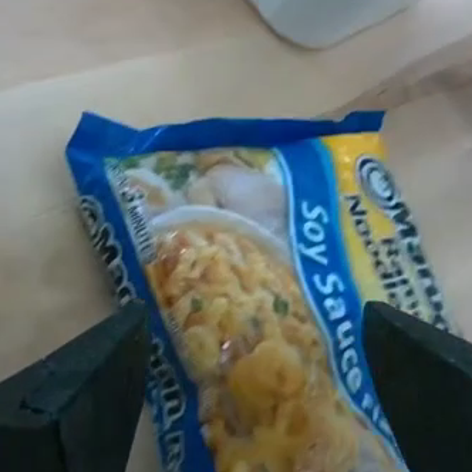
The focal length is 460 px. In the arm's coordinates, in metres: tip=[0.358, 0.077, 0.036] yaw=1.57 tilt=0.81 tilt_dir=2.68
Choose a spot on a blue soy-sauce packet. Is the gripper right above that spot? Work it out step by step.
Blue soy-sauce packet: pixel (255, 293)
Where the gripper would land: (252, 323)
Error right in the picture ~ 0.001 m
Error up in the picture ~ 0.008 m
Picture right, in the arm's axes = (cos(yaw), sin(yaw)) = (cos(1.57), sin(1.57)) = (0.001, 1.000)
Picture up, in the arm's axes = (-sin(yaw), cos(yaw)) = (-1.000, 0.001)
Move = error right * picture right + error up * picture up = 0.001 * (0.001, 1.000) + 0.008 * (-1.000, 0.001) = (-0.008, 0.001) m
New position = tip + move = (0.358, 0.077) + (-0.008, 0.001) = (0.350, 0.078) m
Distance to move = sqrt((-0.008)**2 + 0.001**2) = 0.008 m
Lined up (within 0.02 m)? 0.008 < 0.02, so yes
